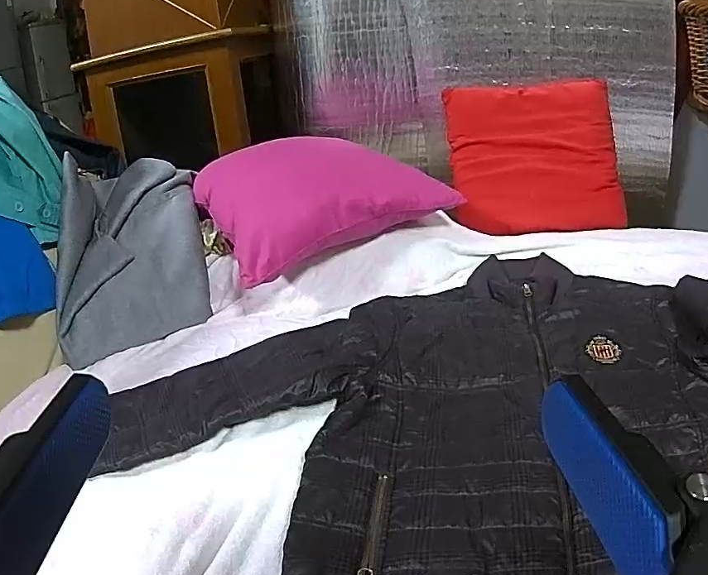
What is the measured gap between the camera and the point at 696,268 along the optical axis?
2.465 feet

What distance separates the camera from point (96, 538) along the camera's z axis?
41.8cm

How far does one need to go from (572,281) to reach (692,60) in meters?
0.622

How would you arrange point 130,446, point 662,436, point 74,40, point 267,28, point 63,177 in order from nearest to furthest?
1. point 662,436
2. point 130,446
3. point 63,177
4. point 267,28
5. point 74,40

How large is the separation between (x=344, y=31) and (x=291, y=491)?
3.390 feet

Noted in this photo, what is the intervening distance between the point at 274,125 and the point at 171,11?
0.403 metres

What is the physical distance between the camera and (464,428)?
20.16 inches

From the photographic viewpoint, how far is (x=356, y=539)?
396 millimetres

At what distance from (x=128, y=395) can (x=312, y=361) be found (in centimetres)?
24.8

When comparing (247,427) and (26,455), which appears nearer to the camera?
(26,455)

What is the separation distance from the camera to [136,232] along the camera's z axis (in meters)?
0.834

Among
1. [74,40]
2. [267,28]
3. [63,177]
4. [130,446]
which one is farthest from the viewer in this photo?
[74,40]

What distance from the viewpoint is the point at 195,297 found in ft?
2.654

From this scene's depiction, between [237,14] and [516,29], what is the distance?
66.0 cm

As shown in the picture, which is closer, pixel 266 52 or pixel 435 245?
pixel 435 245

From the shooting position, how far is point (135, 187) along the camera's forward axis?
34.68 inches

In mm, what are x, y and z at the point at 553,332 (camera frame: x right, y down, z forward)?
(263, 63, 636)

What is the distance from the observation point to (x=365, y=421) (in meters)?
0.531

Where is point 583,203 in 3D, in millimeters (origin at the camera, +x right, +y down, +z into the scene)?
(487, -167, 988)

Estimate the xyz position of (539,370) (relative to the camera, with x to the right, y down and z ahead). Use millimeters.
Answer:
(221, 102, 574)

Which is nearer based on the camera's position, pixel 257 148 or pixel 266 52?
pixel 257 148

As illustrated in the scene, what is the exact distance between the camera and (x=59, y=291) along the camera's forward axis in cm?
71.9

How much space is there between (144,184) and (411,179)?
0.491 m
